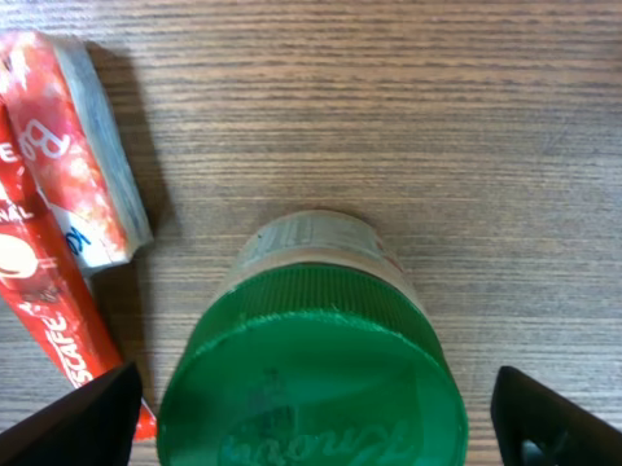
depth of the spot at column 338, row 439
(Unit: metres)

0.085 m.

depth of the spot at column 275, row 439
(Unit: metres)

0.085 m.

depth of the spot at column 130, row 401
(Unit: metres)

0.090 m.

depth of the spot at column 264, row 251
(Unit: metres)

0.120 m.

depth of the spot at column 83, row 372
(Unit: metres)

0.156 m.

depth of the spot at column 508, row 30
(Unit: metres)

0.138 m.

